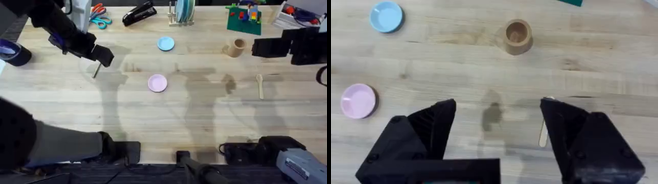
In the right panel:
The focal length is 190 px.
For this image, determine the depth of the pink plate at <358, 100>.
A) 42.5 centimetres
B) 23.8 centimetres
A
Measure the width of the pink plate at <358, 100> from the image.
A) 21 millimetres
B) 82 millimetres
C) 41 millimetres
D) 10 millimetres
B
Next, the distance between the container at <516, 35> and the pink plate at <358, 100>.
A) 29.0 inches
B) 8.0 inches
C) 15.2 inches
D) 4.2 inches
C
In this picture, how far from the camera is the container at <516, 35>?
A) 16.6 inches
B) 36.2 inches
A
